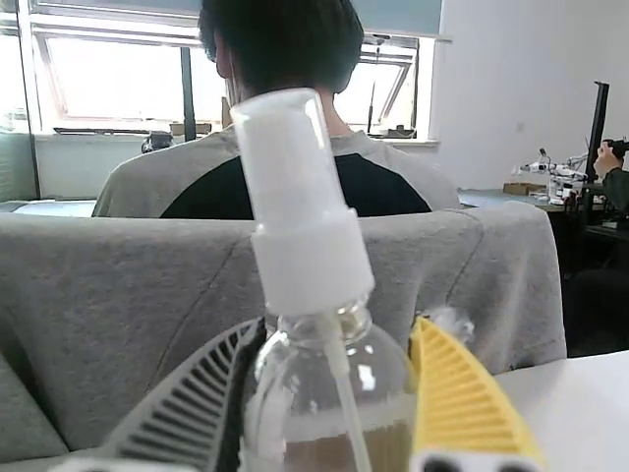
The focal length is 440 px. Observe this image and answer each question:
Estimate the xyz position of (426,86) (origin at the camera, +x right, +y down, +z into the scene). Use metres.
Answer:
(0.611, -0.835, 2.461)

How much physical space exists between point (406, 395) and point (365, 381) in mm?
14

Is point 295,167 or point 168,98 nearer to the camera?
point 295,167

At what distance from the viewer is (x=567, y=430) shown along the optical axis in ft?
1.205

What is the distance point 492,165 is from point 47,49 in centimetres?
242.4

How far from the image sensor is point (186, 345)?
34.7 cm

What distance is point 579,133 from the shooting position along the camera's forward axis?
2643 mm

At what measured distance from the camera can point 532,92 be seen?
2.548 metres

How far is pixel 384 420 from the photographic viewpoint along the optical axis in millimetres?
122

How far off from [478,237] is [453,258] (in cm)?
2.7

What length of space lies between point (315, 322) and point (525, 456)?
2.27 inches

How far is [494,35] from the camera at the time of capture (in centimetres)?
244.6

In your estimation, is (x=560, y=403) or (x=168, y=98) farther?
(x=168, y=98)

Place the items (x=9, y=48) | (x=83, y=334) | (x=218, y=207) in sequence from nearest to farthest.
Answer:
(x=83, y=334) → (x=218, y=207) → (x=9, y=48)

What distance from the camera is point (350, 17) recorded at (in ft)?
1.568

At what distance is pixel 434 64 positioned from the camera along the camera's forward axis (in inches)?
95.53

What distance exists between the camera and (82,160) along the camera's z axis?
2.220m

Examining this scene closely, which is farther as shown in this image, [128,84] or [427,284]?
[128,84]

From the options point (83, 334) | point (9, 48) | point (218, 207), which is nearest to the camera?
point (83, 334)

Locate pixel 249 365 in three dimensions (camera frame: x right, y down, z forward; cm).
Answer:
(-2.0, 3.9, 13.5)

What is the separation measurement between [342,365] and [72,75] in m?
2.536

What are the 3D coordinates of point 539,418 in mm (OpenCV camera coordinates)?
(192, 156, 383)

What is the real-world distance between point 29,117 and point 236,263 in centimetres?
227.8
